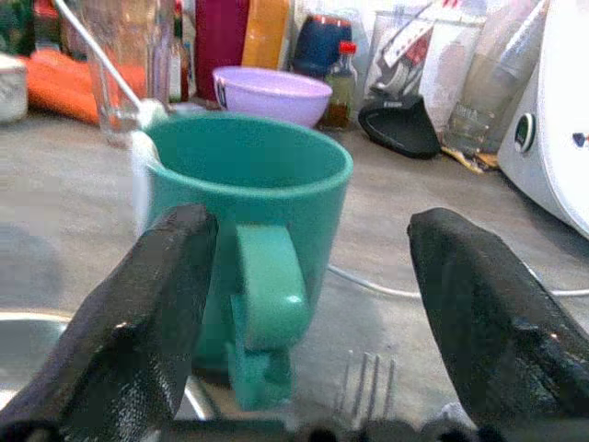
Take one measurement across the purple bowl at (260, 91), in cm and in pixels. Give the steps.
Physical span ≈ 12.9 cm
Endpoints: (214, 82), (326, 105)
Apparent span = √((326 − 214)² + (105 − 82)²) = 114 px
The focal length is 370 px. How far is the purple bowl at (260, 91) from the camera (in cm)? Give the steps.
Depth = focal length × physical span ÷ apparent span = 370 × 12.9 ÷ 114 = 41.9 cm
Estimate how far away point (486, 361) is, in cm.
6.6
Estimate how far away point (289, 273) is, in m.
0.100
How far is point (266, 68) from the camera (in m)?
0.529
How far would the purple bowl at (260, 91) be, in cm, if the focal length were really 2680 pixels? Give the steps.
Depth = focal length × physical span ÷ apparent span = 2680 × 12.9 ÷ 114 = 303.3 cm
